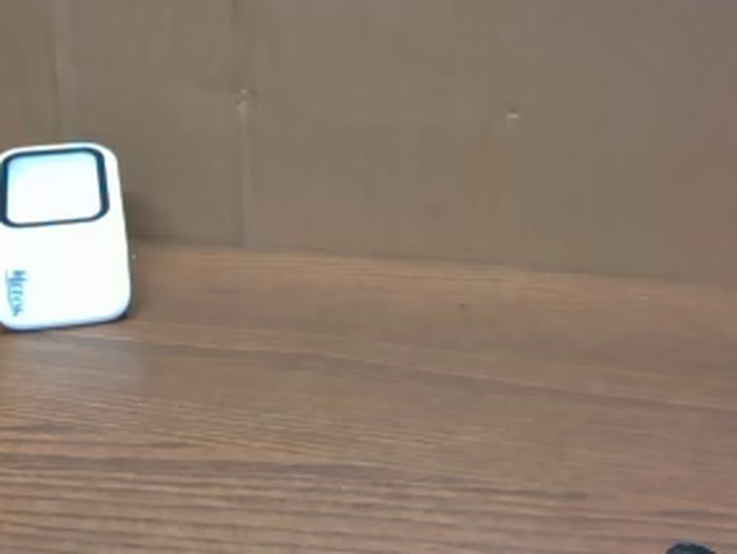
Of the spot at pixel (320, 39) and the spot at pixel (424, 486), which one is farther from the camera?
spot at pixel (320, 39)
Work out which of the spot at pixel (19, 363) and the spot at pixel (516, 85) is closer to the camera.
spot at pixel (19, 363)
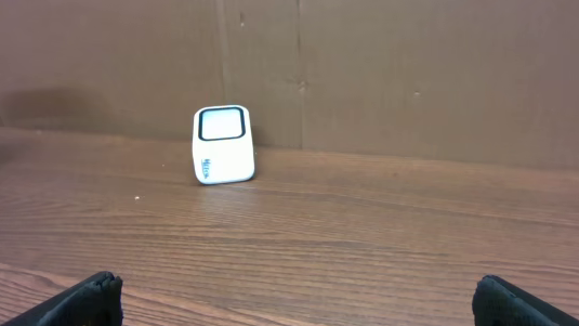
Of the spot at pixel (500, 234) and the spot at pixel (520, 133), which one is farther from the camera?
spot at pixel (520, 133)
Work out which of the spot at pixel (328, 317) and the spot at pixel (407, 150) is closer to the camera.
spot at pixel (328, 317)
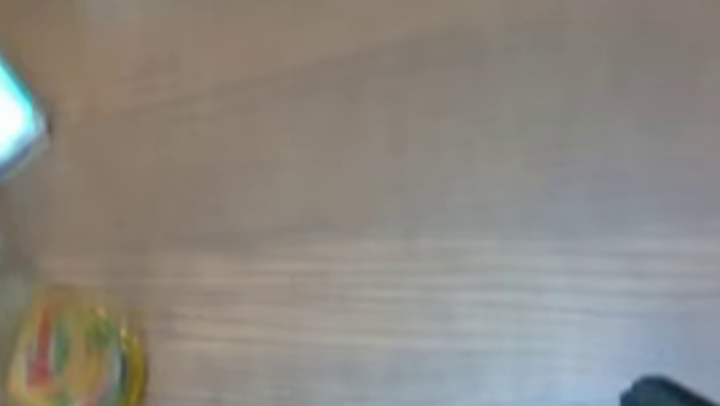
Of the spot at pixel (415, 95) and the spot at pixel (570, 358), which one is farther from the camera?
spot at pixel (415, 95)
